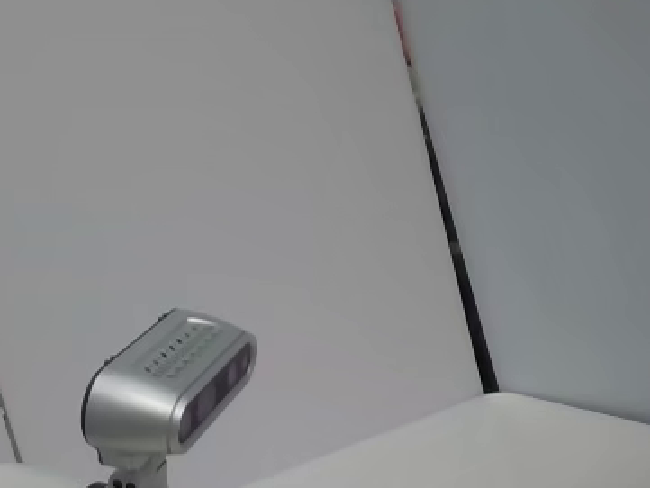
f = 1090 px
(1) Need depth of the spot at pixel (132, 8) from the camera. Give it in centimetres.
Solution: 86.5
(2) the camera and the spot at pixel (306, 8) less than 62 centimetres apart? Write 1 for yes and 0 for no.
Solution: 0
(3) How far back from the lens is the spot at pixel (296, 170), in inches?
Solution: 36.3
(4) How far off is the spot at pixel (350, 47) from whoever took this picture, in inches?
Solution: 37.0
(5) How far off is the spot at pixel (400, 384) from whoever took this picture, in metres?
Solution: 0.961
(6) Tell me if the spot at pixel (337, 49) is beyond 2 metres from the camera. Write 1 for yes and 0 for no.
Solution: 0
